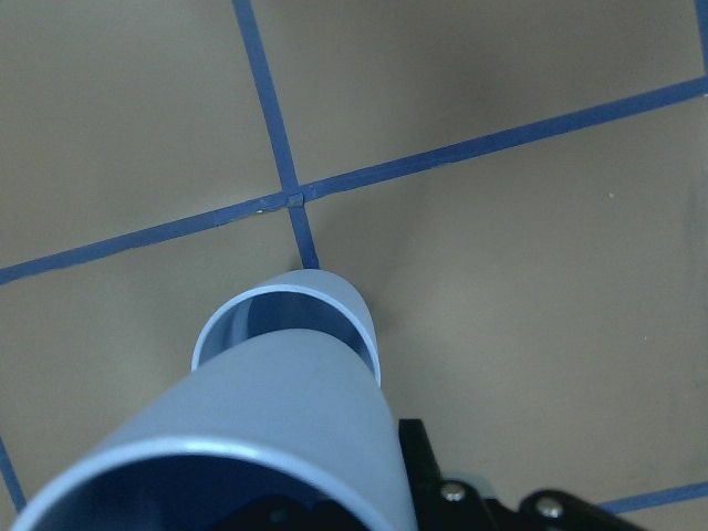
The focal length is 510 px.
Which is closer to the camera if you compare the held cup @ [277, 431] and the point at [604, 436]?
Answer: The held cup @ [277, 431]
In terms of distance to the camera, which is greater: the point at [376, 488] or the point at [562, 344]?
Answer: The point at [562, 344]
I want the one farther from the camera, the point at [514, 240] or the point at [122, 474].
Answer: The point at [514, 240]
Judge whether the point at [443, 77] lies more than 47 cm away from the camera.
Answer: No
I want to know how far the point at [666, 56] is from the camera. Measure in cm.
Answer: 27.7 cm
